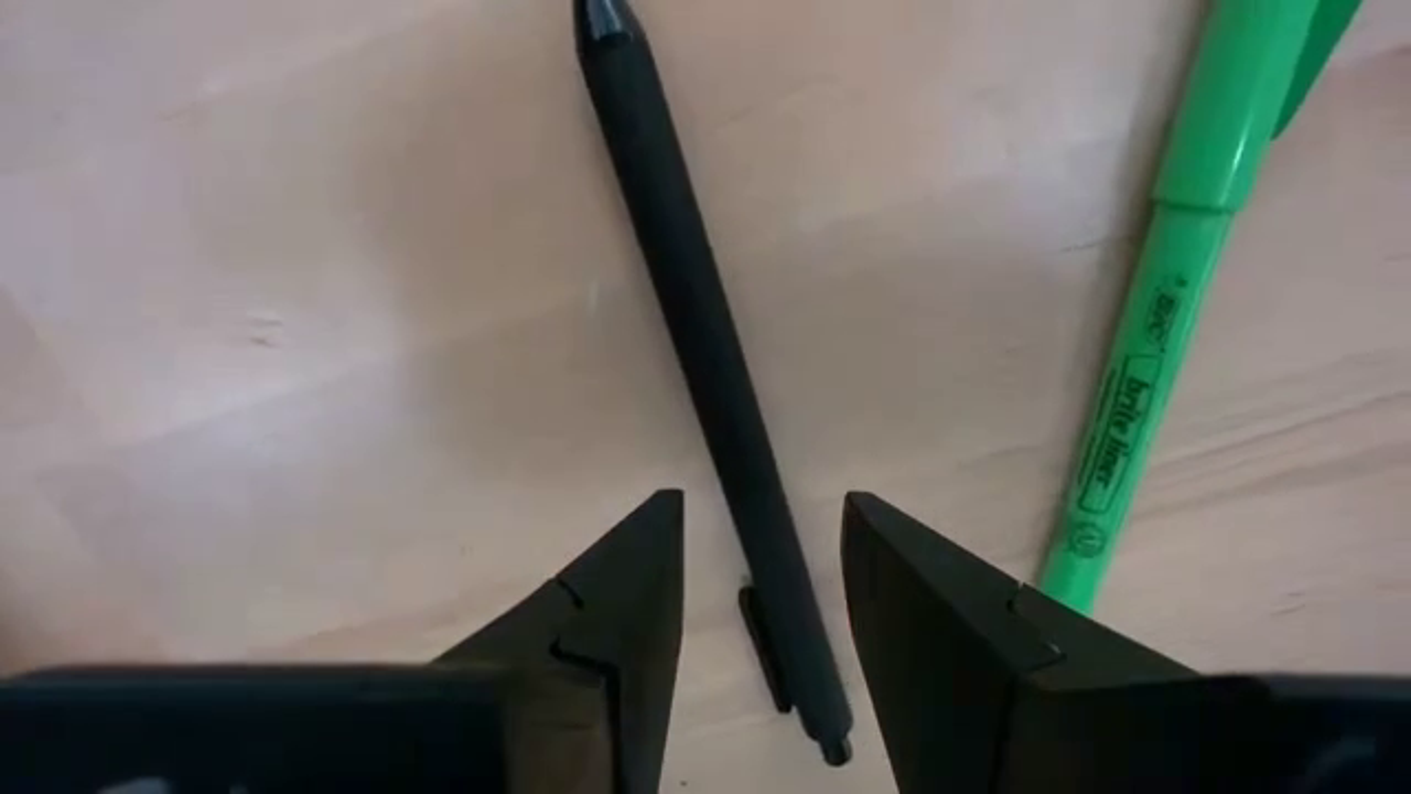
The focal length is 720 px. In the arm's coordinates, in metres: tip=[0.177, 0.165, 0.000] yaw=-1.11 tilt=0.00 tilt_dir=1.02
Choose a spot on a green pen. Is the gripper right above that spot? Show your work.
Green pen: pixel (1167, 331)
Going straight down, the gripper lands at: (770, 490)
Offset right in the image ≈ 0.057 m
Offset up in the image ≈ 0.029 m
Image right, in the arm's axes = (cos(yaw), sin(yaw)) = (cos(-1.11), sin(-1.11)) = (0.445, -0.896)
Image up, in the arm's axes = (-sin(yaw), cos(yaw)) = (0.896, 0.445)
Move = offset right × image right + offset up × image up = 0.057 × (0.445, -0.896) + 0.029 × (0.896, 0.445) = (0.051, -0.038) m
Goal = tip + move = (0.177, 0.165) + (0.051, -0.038) = (0.228, 0.127) m
Distance to move = √(0.051² + (-0.038)²) = 0.064 m
Lined up (within 0.02 m)? 0.064 ≥ 0.02, so no
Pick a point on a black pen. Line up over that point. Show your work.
Black pen: pixel (706, 362)
Going straight down, the gripper lands at: (770, 490)
Offset right in the image ≈ -0.011 m
Offset up in the image ≈ 0.022 m
Image right, in the arm's axes = (cos(yaw), sin(yaw)) = (cos(-1.11), sin(-1.11)) = (0.445, -0.896)
Image up, in the arm's axes = (-sin(yaw), cos(yaw)) = (0.896, 0.445)
Move = offset right × image right + offset up × image up = -0.011 × (0.445, -0.896) + 0.022 × (0.896, 0.445) = (0.015, 0.020) m
Goal = tip + move = (0.177, 0.165) + (0.015, 0.020) = (0.192, 0.185) m
Distance to move = √(0.015² + 0.020²) = 0.025 m
Lined up before moving (within 0.02 m)? 0.025 ≥ 0.02, so no
